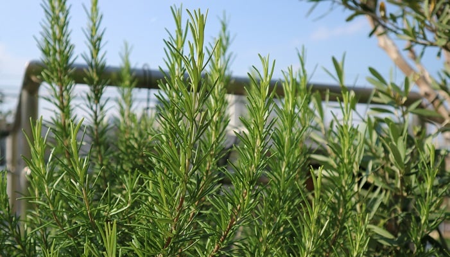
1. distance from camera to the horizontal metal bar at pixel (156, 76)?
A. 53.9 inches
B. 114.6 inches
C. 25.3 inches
A
